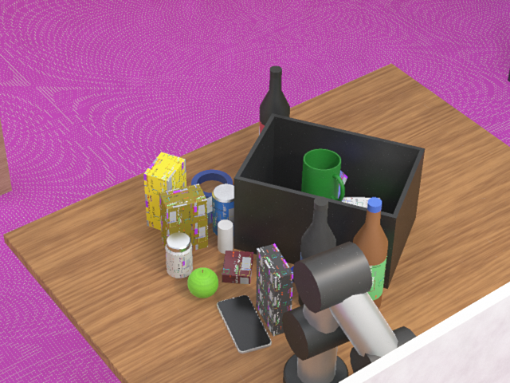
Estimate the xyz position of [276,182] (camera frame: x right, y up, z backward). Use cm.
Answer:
(5.5, 2.3, -298.7)

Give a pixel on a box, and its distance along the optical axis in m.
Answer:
[162, 181], 2.762 m

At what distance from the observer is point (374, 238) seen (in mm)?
2538

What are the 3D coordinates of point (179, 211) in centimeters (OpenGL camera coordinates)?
(-17.3, -4.7, -272.2)

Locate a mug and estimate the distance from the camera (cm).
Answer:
[323, 174], 267.1 cm

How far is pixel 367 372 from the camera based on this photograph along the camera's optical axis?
5.887 ft

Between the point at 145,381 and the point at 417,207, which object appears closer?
the point at 145,381

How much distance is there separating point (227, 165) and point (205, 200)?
34.5 centimetres

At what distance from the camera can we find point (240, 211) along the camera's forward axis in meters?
2.738

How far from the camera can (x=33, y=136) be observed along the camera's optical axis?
4296mm

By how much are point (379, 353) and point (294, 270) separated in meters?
0.237

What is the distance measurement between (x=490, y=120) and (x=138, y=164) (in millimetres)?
1316

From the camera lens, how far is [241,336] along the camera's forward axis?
2602 mm

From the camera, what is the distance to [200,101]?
446.5cm

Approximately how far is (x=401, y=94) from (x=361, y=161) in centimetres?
51.7

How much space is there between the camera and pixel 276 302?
254.4 centimetres

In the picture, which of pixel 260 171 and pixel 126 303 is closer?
pixel 126 303

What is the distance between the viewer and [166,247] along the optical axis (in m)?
2.709

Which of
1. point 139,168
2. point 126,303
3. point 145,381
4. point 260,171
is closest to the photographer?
point 145,381
